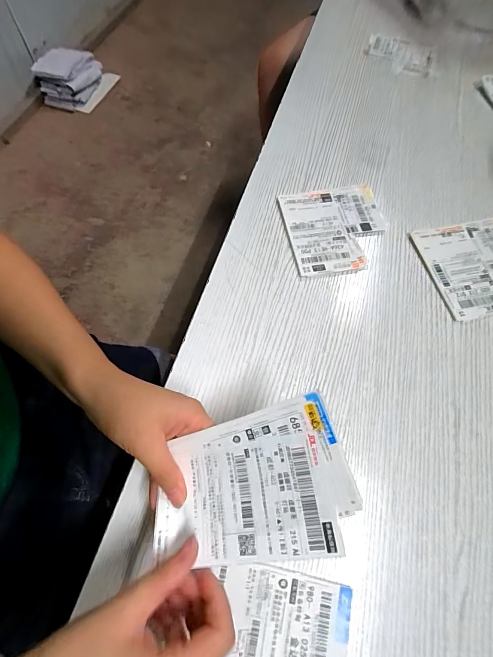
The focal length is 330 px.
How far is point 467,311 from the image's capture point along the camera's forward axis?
15.14 inches

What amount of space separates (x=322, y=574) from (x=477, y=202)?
49.8 centimetres

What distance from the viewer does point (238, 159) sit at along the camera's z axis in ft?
4.829

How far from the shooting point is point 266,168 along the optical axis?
475 mm

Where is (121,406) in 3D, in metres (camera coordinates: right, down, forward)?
(-0.092, 0.057, 0.241)

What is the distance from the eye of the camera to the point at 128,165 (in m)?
1.395

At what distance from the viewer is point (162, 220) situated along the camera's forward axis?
1.252 metres

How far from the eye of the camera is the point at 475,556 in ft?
0.928

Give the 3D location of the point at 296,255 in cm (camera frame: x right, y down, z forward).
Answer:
(6.2, -9.1, 40.8)

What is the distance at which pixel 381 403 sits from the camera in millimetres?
337

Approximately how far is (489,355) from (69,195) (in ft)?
4.763

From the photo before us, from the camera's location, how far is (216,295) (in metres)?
0.386

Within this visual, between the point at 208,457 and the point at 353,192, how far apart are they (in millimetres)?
393

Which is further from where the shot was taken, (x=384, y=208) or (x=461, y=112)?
(x=461, y=112)

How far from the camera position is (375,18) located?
67.8cm

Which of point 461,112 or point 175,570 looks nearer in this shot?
point 175,570

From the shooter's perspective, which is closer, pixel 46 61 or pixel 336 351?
pixel 336 351

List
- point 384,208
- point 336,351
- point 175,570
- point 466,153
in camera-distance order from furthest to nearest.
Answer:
1. point 466,153
2. point 384,208
3. point 336,351
4. point 175,570

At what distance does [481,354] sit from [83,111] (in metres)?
1.822

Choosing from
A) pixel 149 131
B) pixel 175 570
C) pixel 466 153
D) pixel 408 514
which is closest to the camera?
pixel 175 570

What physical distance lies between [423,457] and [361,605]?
0.136 m

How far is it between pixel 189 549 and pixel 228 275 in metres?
0.281

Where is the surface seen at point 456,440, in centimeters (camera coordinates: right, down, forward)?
(20.9, 11.2, 32.6)
